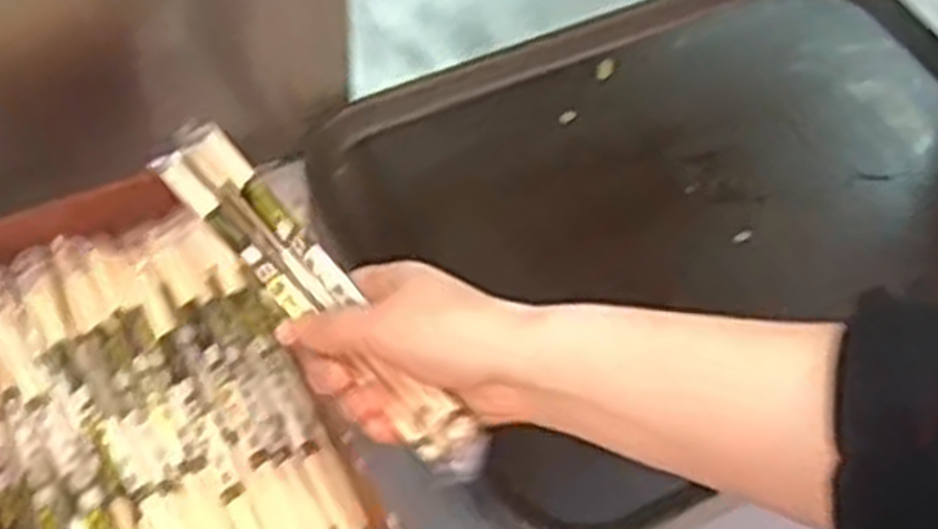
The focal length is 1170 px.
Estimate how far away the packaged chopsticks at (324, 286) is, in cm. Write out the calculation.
Edge pixels: (176, 137), (479, 472)
Physical span ≈ 21.1 cm
Span in pixels = √((479 - 176)² + (472 - 137)²) = 452 px
Depth = focal length · physical span / span in pixels = 1170 · 21.1 / 452 = 54.6 cm
